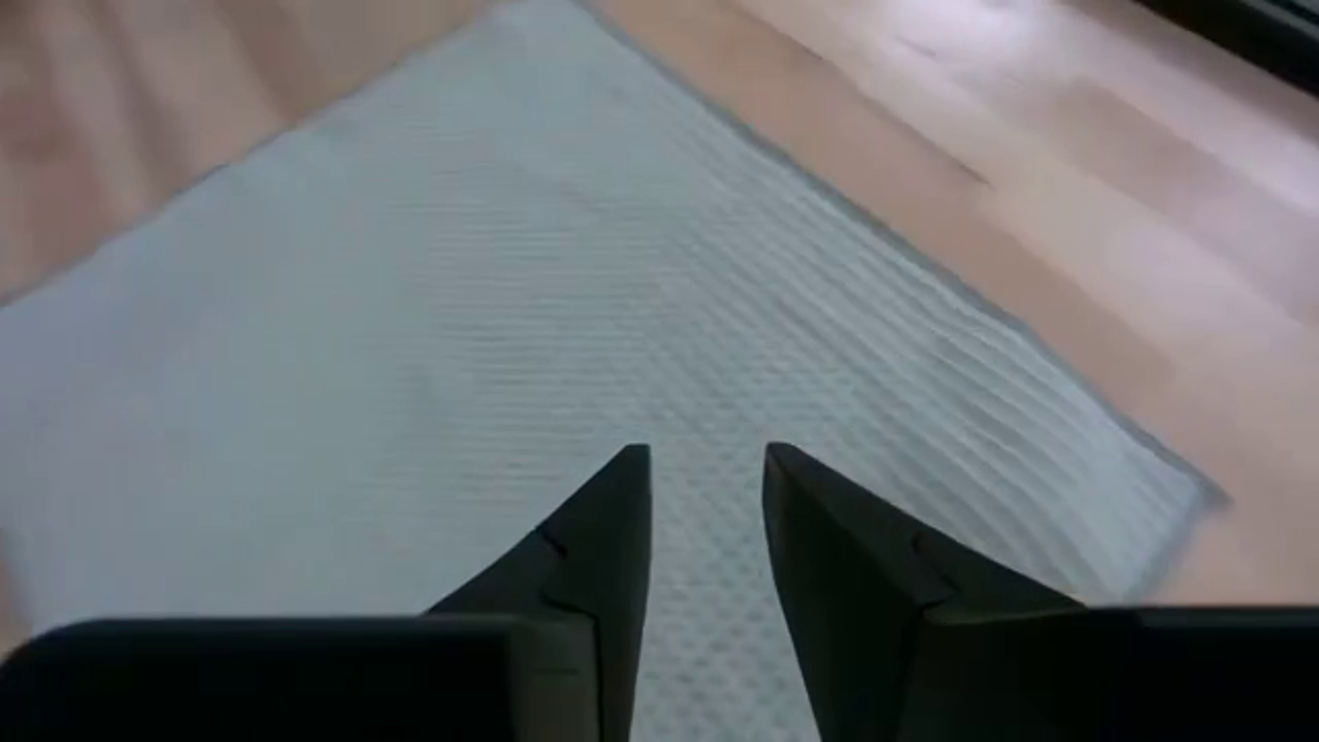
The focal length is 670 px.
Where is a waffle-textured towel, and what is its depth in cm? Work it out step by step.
Pixel: (510, 277)
Endpoints: (73, 271), (1201, 482)
Size in the image = √((1201 − 73)² + (482 − 271)²) = 1148 px
Physical size ≈ 47.4 cm
Depth = focal length × physical size ÷ size in the image = 670 × 47.4 ÷ 1148 = 27.7 cm
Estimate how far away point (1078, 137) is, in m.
0.280
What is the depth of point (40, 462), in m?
0.273
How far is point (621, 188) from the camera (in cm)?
29.7
